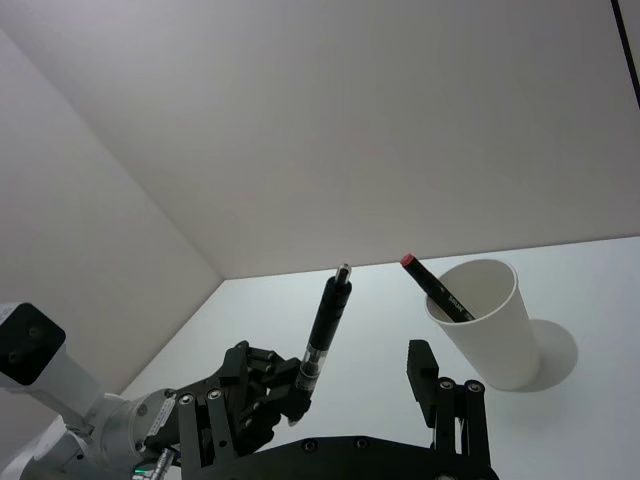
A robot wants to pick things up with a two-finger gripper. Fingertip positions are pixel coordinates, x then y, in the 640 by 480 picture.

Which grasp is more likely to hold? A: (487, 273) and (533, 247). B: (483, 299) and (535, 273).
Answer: B

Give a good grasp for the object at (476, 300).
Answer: [[412, 289], [491, 239]]

